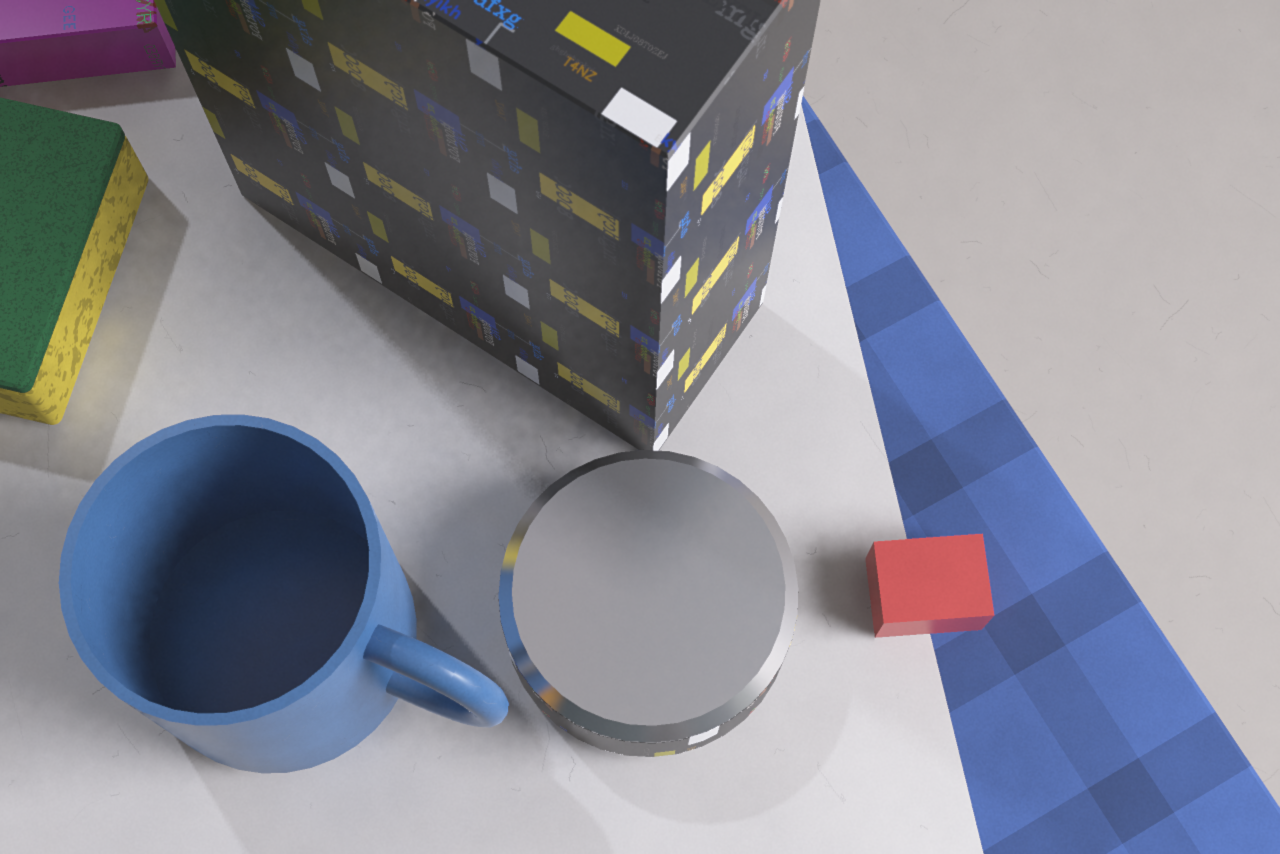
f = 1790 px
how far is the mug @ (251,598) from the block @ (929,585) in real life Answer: 0.200 m
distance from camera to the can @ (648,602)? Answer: 0.502 m
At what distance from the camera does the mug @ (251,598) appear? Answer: 0.533 m
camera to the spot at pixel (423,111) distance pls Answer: 0.422 m
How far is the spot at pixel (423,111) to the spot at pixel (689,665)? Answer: 0.172 m
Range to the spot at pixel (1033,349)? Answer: 1.450 m
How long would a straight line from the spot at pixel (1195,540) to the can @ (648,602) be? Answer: 0.997 m
